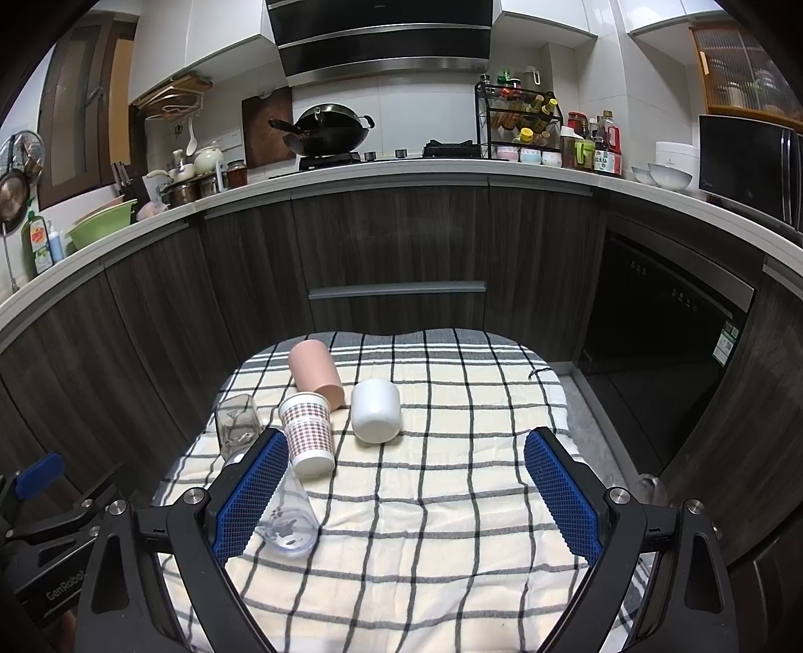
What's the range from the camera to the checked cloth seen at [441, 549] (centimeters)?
26.7 centimeters.

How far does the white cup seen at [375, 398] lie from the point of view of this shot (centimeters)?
38.9 centimeters.

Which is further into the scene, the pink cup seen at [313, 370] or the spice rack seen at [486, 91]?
The spice rack.

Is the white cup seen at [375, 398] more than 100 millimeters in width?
No.

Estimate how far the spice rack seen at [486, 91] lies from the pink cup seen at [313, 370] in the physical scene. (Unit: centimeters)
127.1 centimeters.

